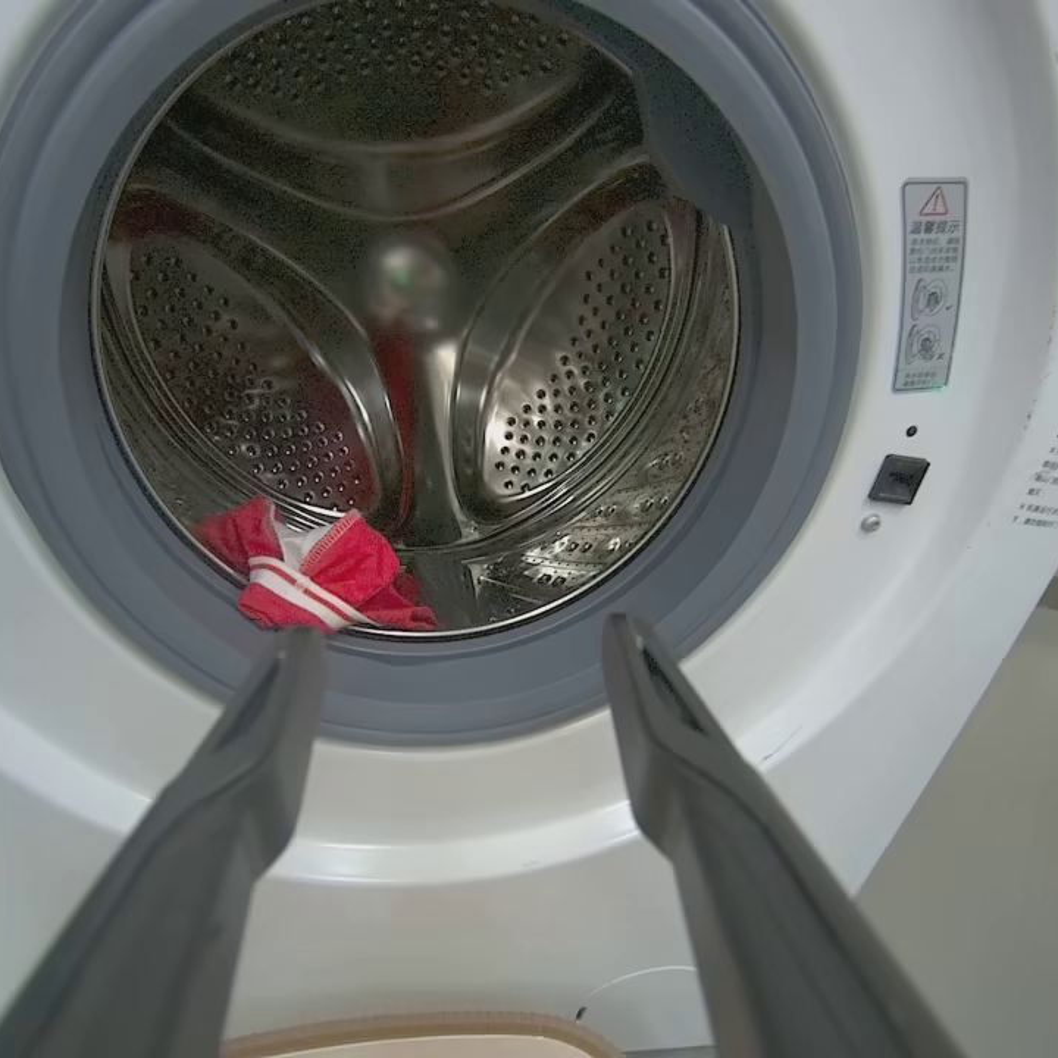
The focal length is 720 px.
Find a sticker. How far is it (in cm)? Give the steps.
Position in the image: (932, 196)
Edges: (926, 390), (935, 181)
Apparent size = √((935 − 926)² + (390 − 181)²) = 209 px
True size ≈ 7.9 cm
Depth = focal length × true size ÷ apparent size = 720 × 7.9 ÷ 209 = 27.2 cm
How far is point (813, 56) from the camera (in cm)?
22.8
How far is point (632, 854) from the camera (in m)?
0.37
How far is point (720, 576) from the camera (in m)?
0.32
